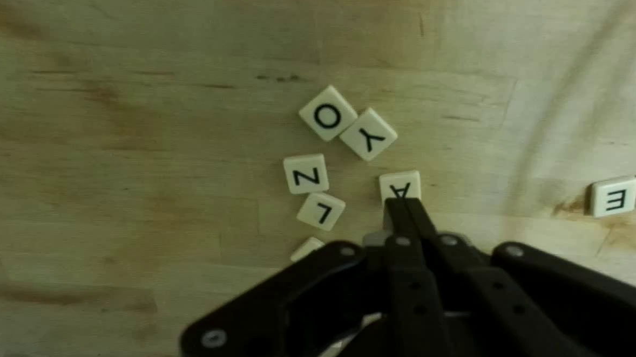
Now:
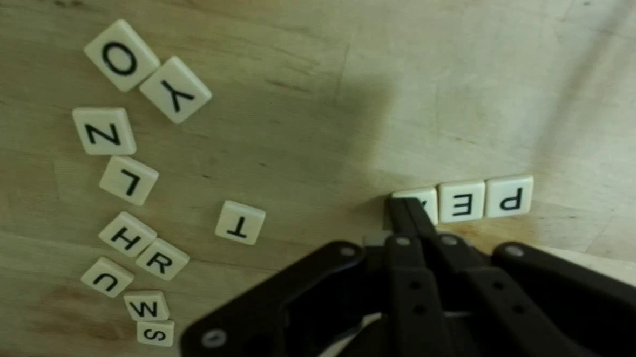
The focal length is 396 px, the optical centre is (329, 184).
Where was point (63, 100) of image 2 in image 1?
[273, 153]
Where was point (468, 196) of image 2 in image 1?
[622, 191]
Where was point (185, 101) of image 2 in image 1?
[377, 142]
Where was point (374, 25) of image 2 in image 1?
[540, 58]
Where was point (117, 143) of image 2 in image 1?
[317, 182]
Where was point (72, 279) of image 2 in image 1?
hidden
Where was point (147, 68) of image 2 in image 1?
[348, 121]
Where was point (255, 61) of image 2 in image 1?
[434, 102]
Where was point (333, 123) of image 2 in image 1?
[498, 144]
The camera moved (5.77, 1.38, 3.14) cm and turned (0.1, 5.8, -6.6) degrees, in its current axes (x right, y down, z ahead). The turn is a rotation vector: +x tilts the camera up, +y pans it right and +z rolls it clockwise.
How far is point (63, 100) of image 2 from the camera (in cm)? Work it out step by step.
In image 1: (273, 153)
Lens distortion: small
Corrected for the turn = (273, 153) rotated by (-0.1, -5.8, 6.6) degrees = (235, 144)
Disparity in x = 235 - 63 = 172 px
Pixels from centre = 235 - 329 = -94 px
Depth = (focal length · move right - pixels from centre · move ahead) / disparity = (396 · 5.77 - (-94) · 3.14) / 172 = (2284.92 - (-295.16)) / 172 = 2580.08 / 172 = 15.0 cm
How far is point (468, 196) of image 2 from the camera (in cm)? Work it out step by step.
In image 1: (622, 191)
Lens distortion: small
Corrected for the turn = (622, 191) rotated by (-0.1, -5.8, 6.6) degrees = (562, 220)
Disparity in x = 562 - 468 = 94 px
Pixels from centre = 562 - 329 = 233 px
Depth = (focal length · move right - pixels from centre · move ahead) / disparity = (396 · 5.77 - 233 · 3.14) / 94 = (2284.92 - 731.62) / 94 = 1553.3 / 94 = 16.5 cm
